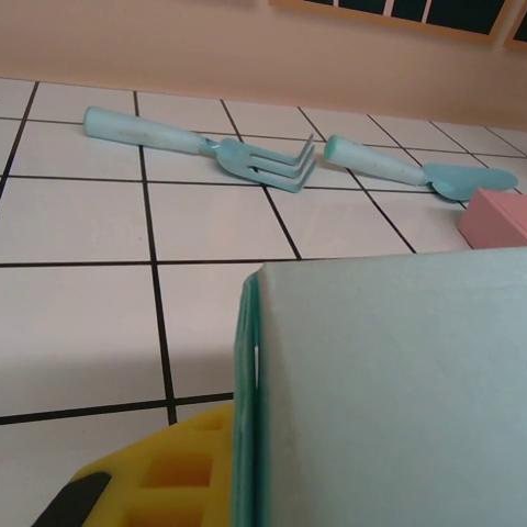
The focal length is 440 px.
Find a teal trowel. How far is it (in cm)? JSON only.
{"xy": [453, 181], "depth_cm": 43.9}
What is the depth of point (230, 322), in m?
0.247
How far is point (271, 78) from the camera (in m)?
0.549
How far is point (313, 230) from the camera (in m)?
0.337
